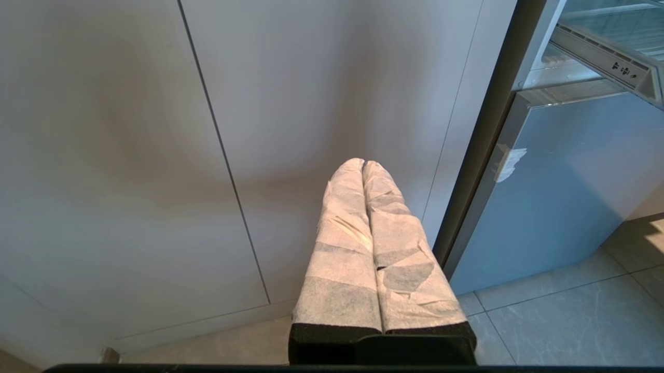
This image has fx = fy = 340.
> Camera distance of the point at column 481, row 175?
77.0 centimetres.
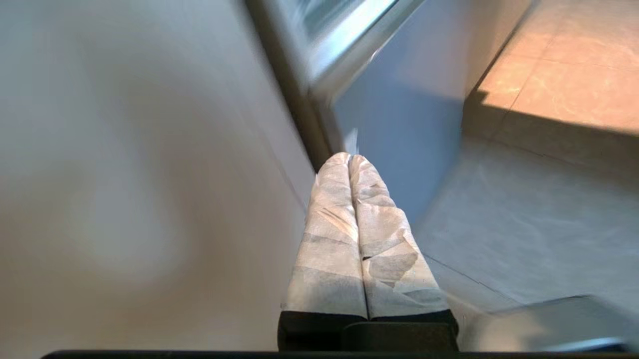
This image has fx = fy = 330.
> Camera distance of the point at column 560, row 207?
106.5 centimetres.
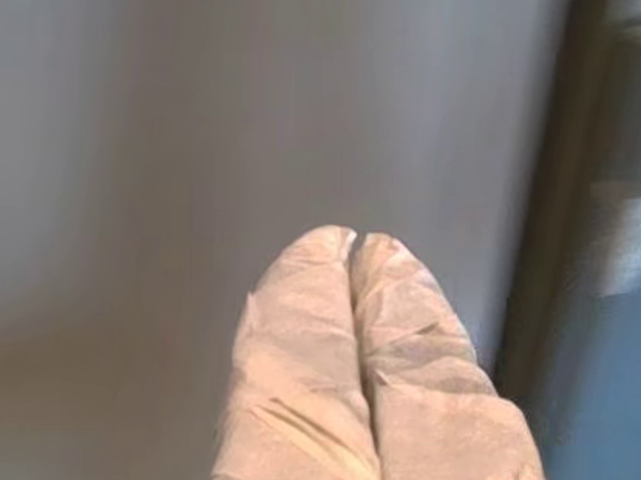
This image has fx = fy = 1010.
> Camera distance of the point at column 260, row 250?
64.8 centimetres.
